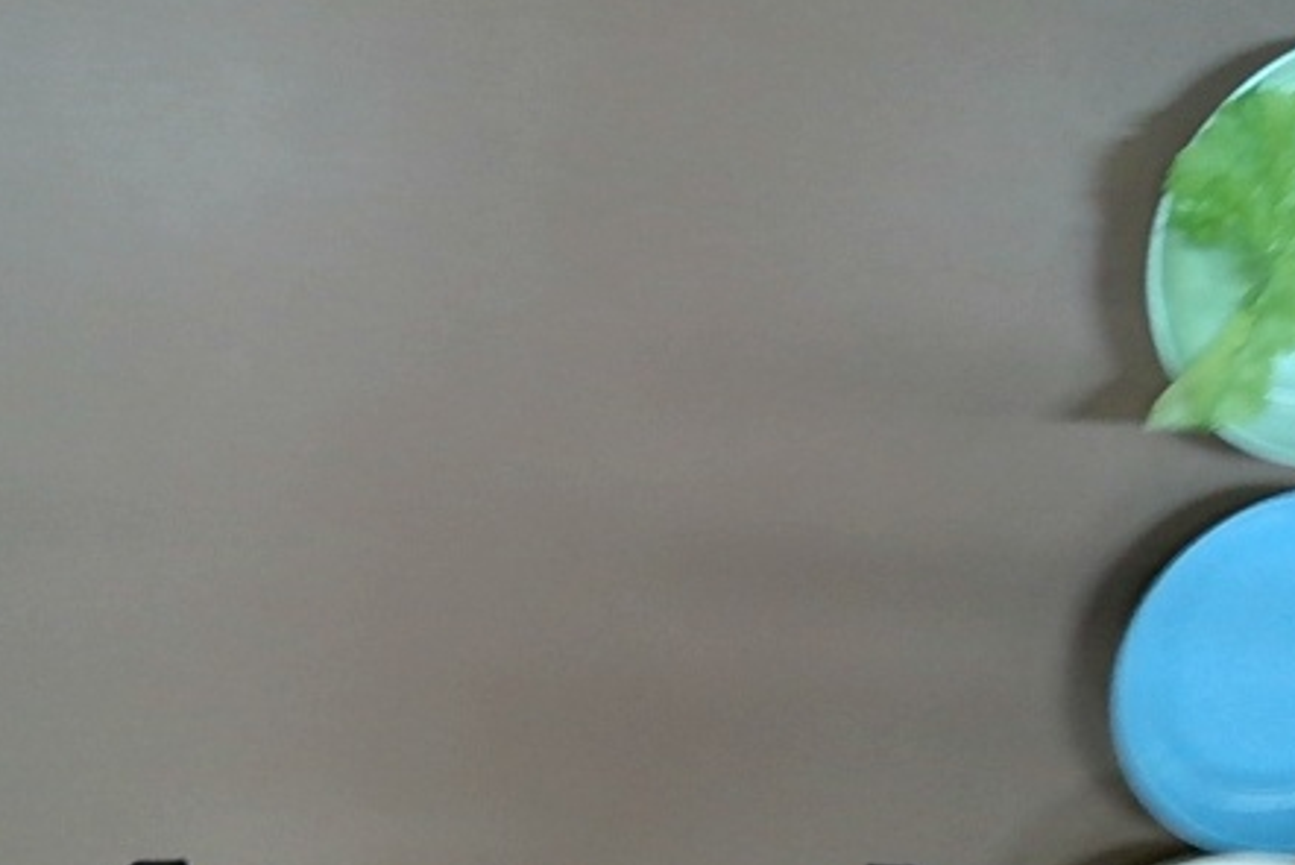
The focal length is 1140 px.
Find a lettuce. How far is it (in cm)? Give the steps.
Position in the image: (1270, 192)
Edge pixels: (1264, 407), (1287, 91)
Span in pixels = √((1287 − 1264)² + (407 − 91)²) = 317 px
True span ≈ 14.0 cm
Depth = focal length × true span / span in pixels = 1140 × 14.0 / 317 = 50.3 cm
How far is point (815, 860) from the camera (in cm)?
61.0
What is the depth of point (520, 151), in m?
0.52
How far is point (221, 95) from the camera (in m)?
0.51
